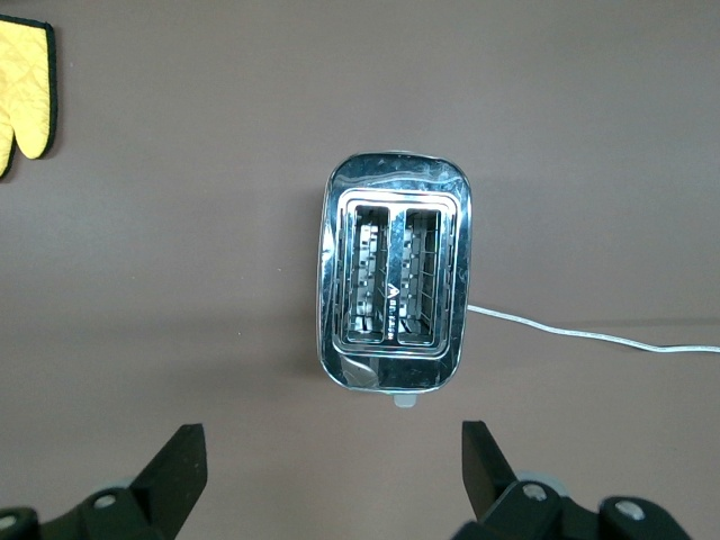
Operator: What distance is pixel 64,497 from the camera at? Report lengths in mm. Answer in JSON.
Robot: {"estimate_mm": 637}
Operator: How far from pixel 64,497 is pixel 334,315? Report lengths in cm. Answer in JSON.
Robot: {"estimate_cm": 53.8}
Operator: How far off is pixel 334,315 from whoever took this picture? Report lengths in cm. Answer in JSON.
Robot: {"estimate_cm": 44.6}
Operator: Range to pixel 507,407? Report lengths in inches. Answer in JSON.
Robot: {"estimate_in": 25.1}
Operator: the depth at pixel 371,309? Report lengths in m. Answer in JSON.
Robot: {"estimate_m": 0.534}
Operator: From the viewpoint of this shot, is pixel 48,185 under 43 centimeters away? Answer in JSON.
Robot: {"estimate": false}
